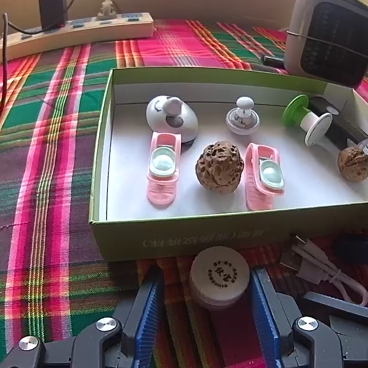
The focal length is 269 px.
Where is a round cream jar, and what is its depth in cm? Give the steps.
Location: (219, 278)
Opposite edges: (219, 245), (219, 309)
Size in pixels = 309 - 245 = 64 px
True size ≈ 2.8 cm
Depth = focal length * true size / size in pixels = 269 * 2.8 / 64 = 11.8 cm
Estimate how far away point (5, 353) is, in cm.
8.8
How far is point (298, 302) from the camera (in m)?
0.117
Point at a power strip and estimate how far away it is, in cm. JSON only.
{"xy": [74, 32], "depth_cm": 28.6}
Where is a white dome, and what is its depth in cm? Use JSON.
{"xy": [171, 117], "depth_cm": 17.3}
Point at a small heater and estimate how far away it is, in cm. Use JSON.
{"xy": [333, 35], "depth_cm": 23.8}
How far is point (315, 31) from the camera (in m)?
0.237
